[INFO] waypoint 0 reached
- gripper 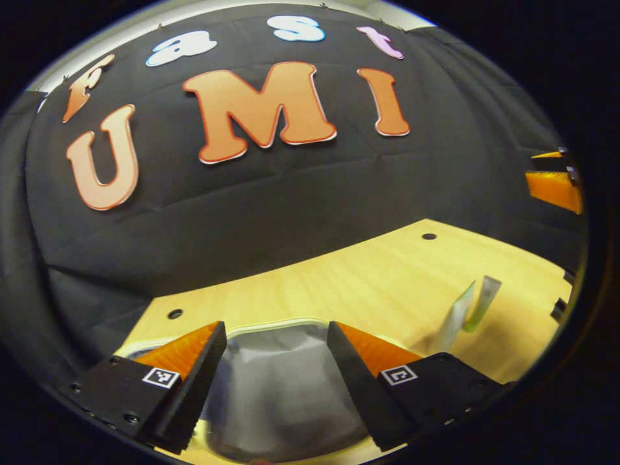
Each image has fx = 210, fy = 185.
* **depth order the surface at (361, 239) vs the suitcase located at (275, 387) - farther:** the surface at (361, 239)
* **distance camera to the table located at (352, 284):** 540 millimetres
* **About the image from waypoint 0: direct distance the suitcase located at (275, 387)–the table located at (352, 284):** 362 millimetres
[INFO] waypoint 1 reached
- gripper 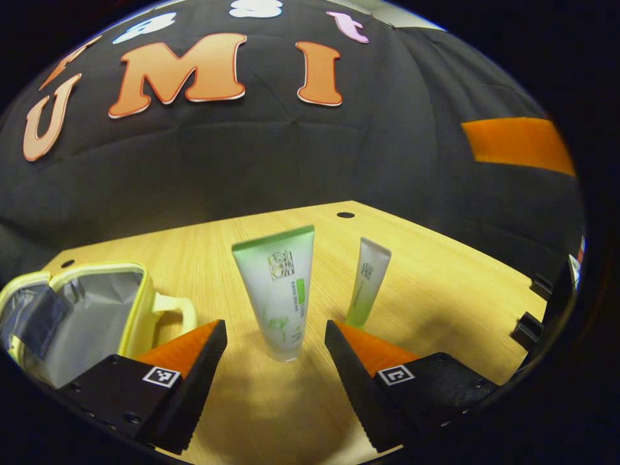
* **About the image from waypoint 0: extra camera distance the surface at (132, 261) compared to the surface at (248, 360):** 193 millimetres
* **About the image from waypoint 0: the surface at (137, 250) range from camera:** 499 millimetres
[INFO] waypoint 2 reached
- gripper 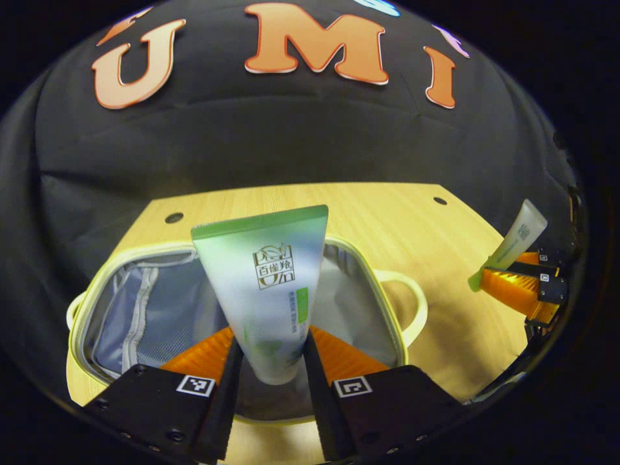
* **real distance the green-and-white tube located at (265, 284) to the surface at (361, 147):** 648 millimetres
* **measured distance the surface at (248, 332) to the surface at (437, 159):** 915 millimetres
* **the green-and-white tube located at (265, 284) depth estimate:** 78 millimetres
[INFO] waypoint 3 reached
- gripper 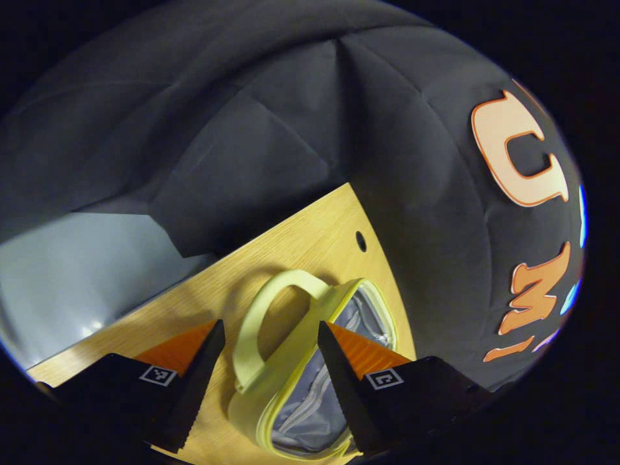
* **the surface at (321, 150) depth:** 618 millimetres
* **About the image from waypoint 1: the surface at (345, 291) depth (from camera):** 311 millimetres
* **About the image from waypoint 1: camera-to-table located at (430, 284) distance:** 318 millimetres
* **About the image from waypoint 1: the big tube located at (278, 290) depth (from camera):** 126 millimetres
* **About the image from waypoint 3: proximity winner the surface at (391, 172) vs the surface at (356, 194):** the surface at (391, 172)
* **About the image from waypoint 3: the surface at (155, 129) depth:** 414 millimetres
